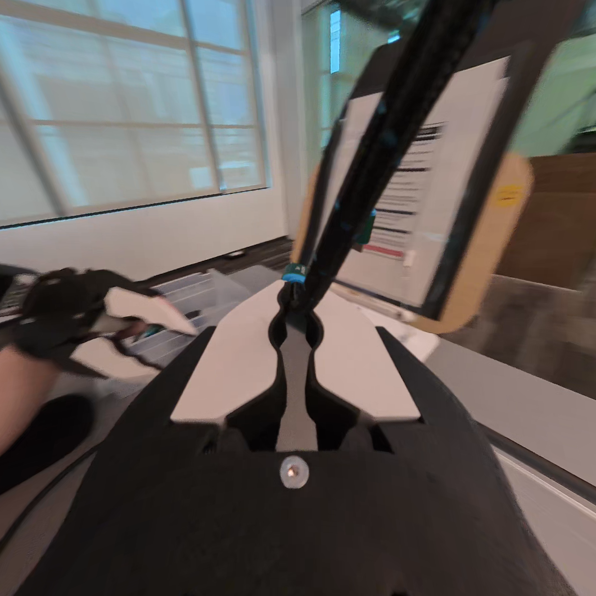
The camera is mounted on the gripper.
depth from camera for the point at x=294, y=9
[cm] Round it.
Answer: about 253cm
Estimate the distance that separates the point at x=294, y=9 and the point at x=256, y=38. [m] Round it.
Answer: about 0.48m
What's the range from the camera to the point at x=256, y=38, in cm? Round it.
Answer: about 273cm
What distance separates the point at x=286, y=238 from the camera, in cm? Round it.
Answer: about 390cm
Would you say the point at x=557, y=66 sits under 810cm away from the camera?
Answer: yes
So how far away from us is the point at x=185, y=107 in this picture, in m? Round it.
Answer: about 2.57m
